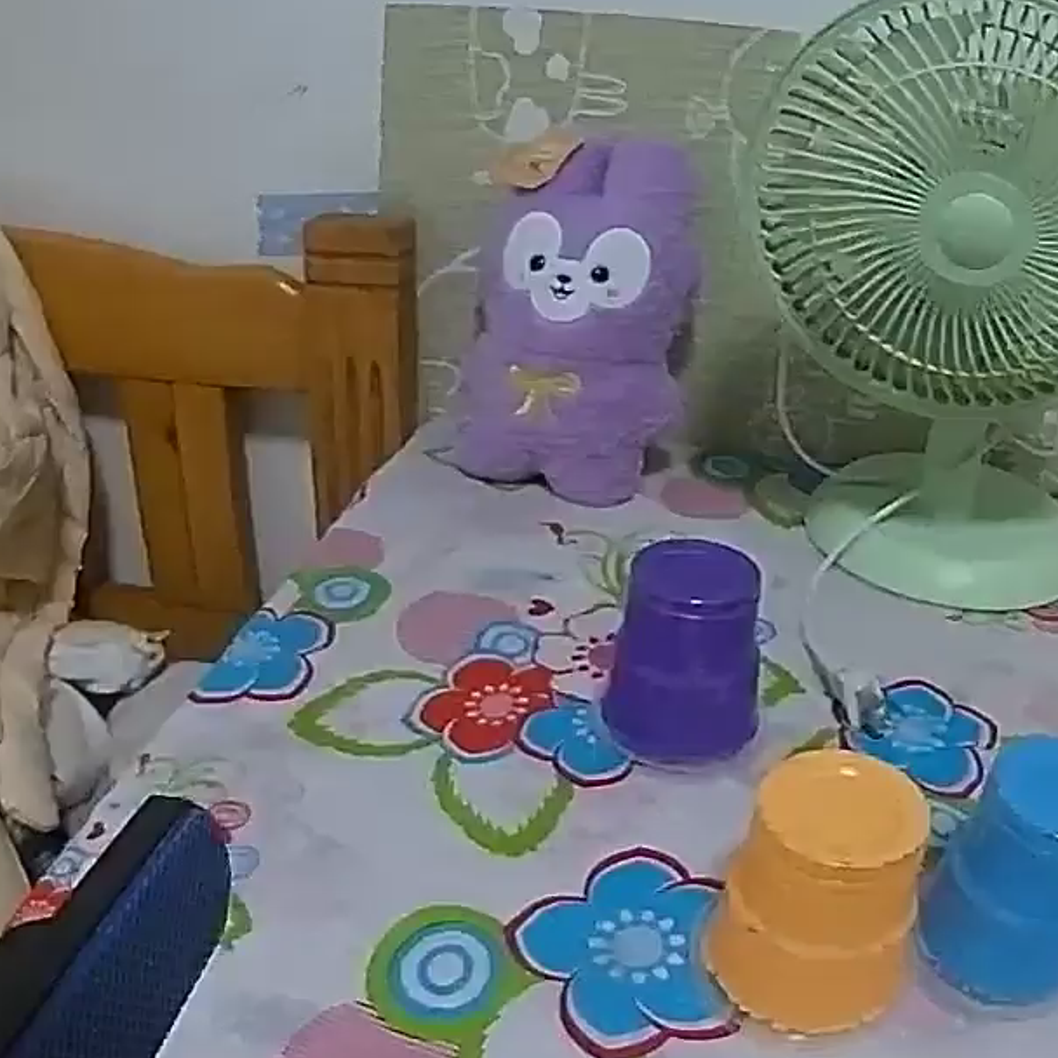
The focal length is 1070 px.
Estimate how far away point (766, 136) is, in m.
0.482
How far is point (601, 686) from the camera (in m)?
0.489
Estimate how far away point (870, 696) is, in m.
0.494
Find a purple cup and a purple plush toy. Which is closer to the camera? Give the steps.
Purple cup: at (679, 702), depth ~ 42.2 cm
Purple plush toy: at (564, 395), depth ~ 62.7 cm
Compare the depths: 42.2 < 62.7
Closer: purple cup
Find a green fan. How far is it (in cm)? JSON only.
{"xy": [961, 167], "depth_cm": 44.9}
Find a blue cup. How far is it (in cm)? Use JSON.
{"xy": [1018, 898], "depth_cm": 30.9}
